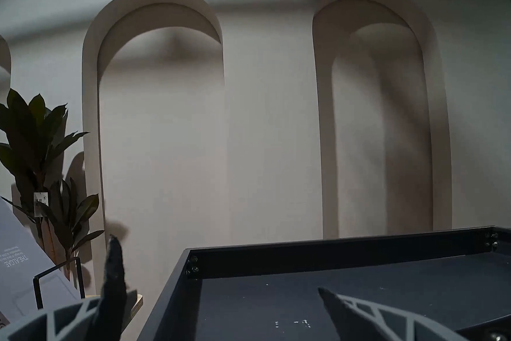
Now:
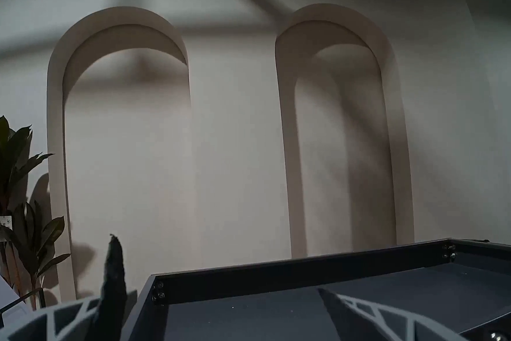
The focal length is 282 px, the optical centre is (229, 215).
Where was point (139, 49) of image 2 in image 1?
[173, 27]
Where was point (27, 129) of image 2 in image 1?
[63, 108]
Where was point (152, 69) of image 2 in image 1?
[187, 48]
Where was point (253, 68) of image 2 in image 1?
[289, 45]
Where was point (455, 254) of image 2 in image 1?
[497, 243]
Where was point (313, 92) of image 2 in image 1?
[351, 73]
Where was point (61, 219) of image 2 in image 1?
[95, 196]
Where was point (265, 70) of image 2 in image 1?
[301, 49]
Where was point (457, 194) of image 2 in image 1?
[497, 184]
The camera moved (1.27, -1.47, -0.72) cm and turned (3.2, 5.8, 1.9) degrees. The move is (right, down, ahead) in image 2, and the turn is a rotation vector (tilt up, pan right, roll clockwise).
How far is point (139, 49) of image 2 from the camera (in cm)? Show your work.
Same point in image 1: (173, 27)
Lens distortion: too large to triangulate
Depth ≈ 165.9 cm
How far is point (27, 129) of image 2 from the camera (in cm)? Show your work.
Same point in image 1: (63, 108)
Lens distortion: too large to triangulate
Depth ≈ 122.0 cm
